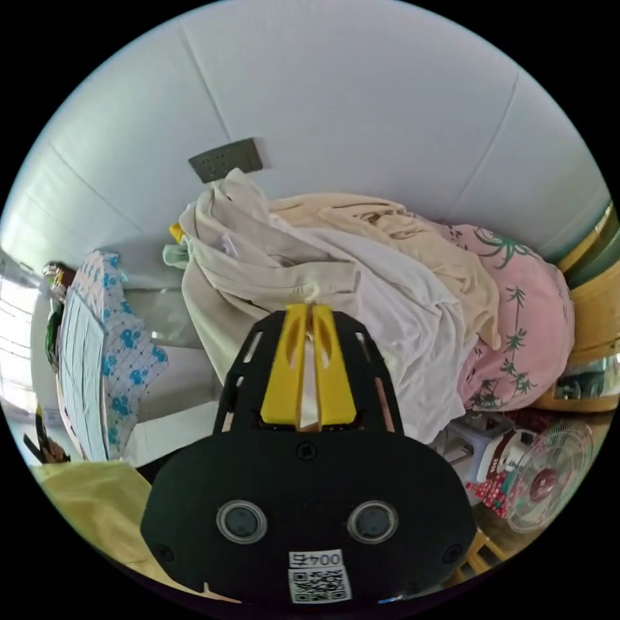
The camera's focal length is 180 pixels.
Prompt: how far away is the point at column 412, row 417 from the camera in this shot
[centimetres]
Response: Roughly 24.3 centimetres from the viewpoint.

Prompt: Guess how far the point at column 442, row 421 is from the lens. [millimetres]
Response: The depth is 252 millimetres.

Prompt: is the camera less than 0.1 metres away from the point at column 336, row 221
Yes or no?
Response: No

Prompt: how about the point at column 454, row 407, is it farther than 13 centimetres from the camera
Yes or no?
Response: Yes

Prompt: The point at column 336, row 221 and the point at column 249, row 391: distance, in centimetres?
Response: roughly 25.3 centimetres

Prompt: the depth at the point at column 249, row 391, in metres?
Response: It's 0.067 metres away.

